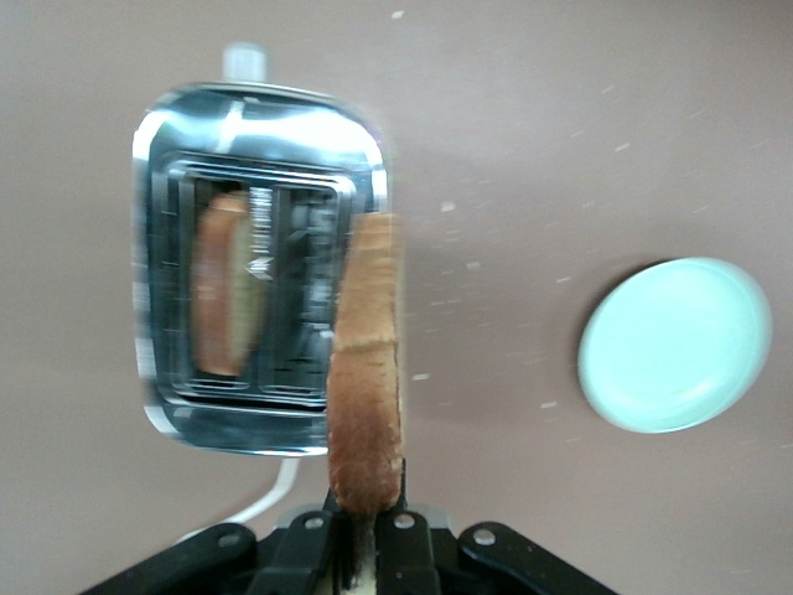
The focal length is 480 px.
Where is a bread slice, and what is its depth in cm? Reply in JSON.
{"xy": [364, 405], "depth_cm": 11.3}
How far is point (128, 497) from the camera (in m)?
0.558
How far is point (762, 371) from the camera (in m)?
0.549
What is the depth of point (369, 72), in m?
0.442
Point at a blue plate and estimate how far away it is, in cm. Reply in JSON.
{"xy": [675, 343], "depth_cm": 52.9}
